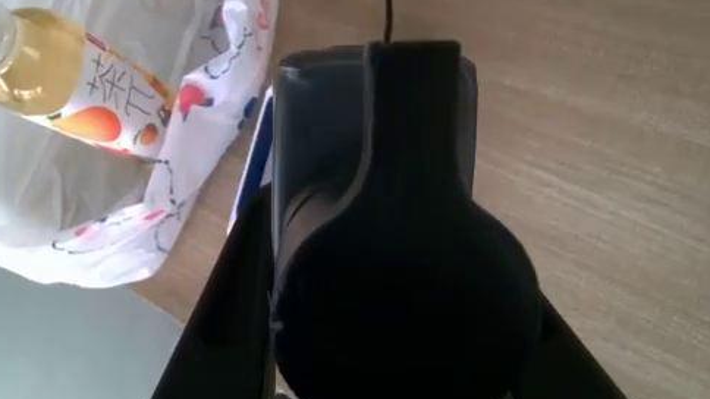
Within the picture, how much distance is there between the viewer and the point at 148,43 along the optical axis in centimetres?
40.9

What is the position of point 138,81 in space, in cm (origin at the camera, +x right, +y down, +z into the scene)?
(-14.9, -8.1, 32.1)

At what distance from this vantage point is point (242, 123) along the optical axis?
13.50 inches

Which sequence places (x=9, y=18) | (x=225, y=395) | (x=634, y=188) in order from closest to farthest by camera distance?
1. (x=225, y=395)
2. (x=9, y=18)
3. (x=634, y=188)

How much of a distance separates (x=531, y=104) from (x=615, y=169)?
6.5 centimetres

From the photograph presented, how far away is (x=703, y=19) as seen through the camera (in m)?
0.319

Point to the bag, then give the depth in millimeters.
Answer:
(18,182), 379 millimeters

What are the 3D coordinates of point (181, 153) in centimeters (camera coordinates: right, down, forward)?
(-11.5, -3.1, 30.9)

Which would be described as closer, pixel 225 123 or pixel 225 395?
pixel 225 395

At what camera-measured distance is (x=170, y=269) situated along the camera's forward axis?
371mm

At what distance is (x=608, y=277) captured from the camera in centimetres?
29.7

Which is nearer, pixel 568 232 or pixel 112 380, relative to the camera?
pixel 568 232

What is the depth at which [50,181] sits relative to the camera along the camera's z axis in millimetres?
397

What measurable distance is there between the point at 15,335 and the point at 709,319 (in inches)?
59.17

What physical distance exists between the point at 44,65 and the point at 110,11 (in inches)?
6.47

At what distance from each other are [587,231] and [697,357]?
3.46 inches

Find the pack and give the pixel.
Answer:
[320, 126]

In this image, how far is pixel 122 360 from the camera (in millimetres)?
1137

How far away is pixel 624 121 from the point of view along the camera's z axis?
31.7cm
